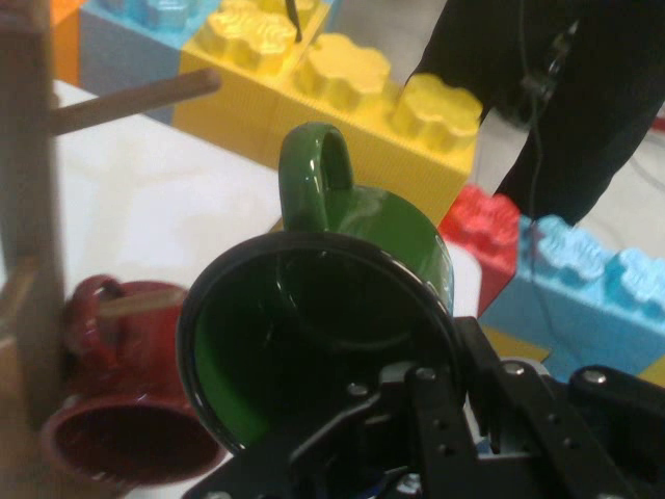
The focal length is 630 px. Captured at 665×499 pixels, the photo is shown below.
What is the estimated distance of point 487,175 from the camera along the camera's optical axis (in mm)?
1709

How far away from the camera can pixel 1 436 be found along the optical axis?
39.2 cm

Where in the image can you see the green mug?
(333,311)

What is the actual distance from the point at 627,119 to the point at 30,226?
87.5 centimetres

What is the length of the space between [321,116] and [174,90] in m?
0.682

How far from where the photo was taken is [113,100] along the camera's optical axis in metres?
0.221

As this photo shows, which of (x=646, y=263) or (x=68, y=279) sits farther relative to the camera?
(x=646, y=263)

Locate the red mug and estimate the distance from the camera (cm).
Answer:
[113,415], 39.4 cm

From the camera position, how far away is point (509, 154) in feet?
5.908

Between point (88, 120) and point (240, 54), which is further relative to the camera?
point (240, 54)

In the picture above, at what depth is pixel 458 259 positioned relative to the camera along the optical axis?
0.630m

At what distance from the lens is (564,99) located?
0.953 m

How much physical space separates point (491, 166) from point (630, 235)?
1.364 ft

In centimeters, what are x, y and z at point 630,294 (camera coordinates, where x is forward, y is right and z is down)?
(100.3, 46.9, 7.3)

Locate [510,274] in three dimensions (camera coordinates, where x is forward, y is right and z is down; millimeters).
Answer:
(1011, 284, 42)

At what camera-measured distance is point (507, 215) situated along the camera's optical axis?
1040 mm

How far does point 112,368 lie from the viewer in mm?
322

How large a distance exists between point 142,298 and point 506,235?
31.66 inches

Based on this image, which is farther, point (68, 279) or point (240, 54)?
point (240, 54)
